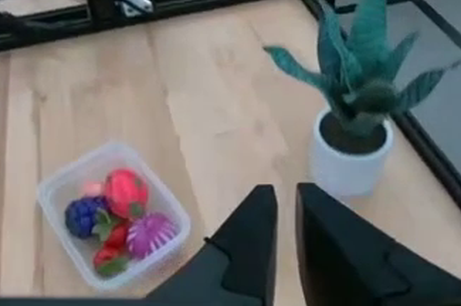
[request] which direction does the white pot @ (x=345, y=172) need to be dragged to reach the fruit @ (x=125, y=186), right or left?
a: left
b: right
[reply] a
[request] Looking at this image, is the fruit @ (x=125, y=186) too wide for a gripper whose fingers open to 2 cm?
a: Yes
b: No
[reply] a
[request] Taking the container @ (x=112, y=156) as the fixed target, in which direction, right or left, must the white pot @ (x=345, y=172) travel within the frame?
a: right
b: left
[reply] b
